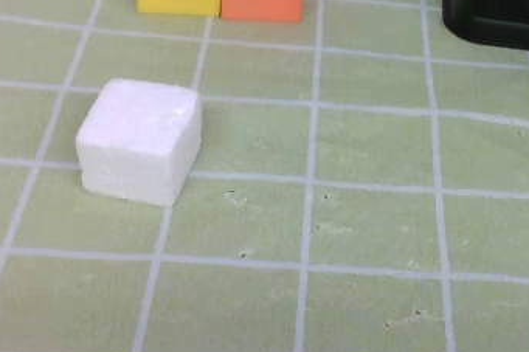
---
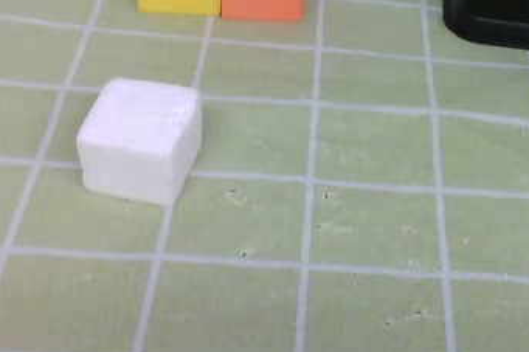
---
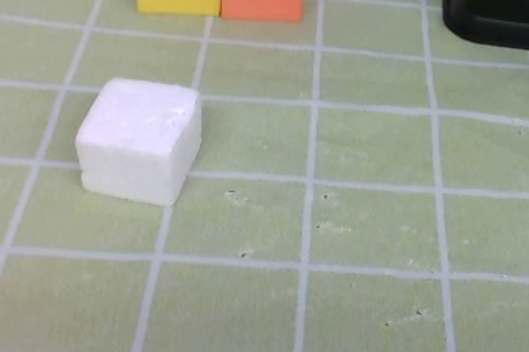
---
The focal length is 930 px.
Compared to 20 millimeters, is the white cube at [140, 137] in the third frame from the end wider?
Yes.
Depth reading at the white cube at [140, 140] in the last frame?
333 millimeters.
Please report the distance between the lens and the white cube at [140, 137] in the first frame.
334 millimeters.
